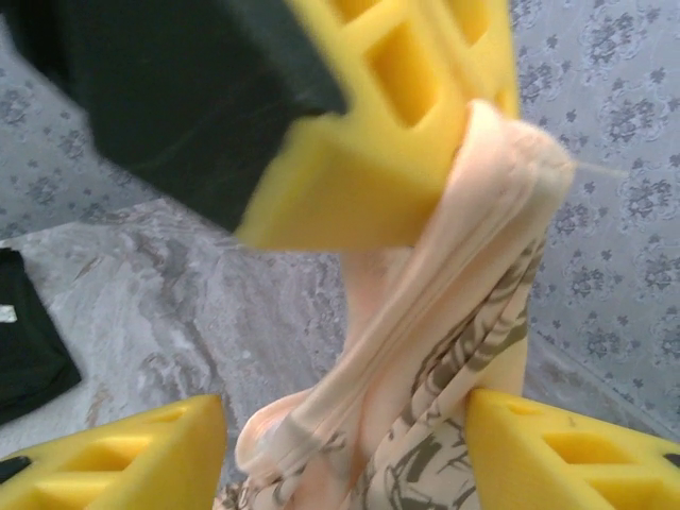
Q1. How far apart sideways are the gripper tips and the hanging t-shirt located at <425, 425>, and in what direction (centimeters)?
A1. right 1.7

